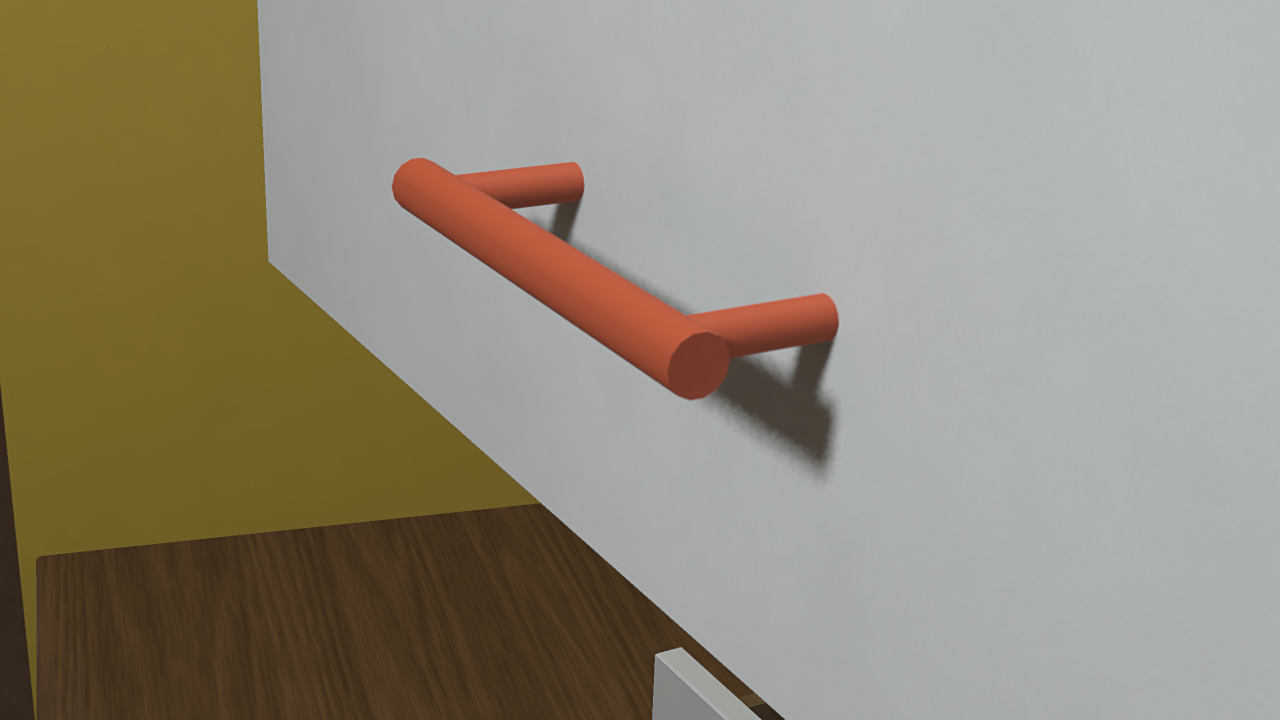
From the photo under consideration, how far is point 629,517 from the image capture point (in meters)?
0.359

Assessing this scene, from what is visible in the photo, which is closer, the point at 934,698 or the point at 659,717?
the point at 934,698

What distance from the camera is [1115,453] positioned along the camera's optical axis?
233 mm

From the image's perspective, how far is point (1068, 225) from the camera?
9.23 inches

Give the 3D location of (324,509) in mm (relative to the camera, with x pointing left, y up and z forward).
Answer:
(199, -94, 1120)

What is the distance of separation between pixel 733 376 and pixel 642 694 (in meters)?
0.663

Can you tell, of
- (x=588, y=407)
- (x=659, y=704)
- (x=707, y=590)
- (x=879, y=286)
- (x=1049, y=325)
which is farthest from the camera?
(x=659, y=704)

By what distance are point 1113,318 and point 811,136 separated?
0.070 meters

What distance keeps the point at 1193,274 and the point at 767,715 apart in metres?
0.513

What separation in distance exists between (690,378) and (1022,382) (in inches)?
1.93

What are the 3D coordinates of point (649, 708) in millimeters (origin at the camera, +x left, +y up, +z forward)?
(-5, -185, 941)

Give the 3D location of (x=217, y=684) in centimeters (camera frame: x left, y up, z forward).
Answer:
(22.6, -17.4, 94.8)

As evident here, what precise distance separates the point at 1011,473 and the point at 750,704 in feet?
1.526

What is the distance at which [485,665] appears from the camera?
97.5 centimetres

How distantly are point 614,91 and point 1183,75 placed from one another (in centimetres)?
14.3

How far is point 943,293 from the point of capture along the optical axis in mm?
260

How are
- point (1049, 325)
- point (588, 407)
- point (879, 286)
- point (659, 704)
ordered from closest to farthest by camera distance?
point (1049, 325)
point (879, 286)
point (588, 407)
point (659, 704)

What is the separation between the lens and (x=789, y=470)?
11.95 inches

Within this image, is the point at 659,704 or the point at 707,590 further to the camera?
the point at 659,704

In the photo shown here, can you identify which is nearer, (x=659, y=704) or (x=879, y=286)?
(x=879, y=286)

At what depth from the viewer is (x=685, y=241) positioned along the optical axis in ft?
1.058

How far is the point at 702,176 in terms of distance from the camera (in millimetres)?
314

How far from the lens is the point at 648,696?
952 millimetres
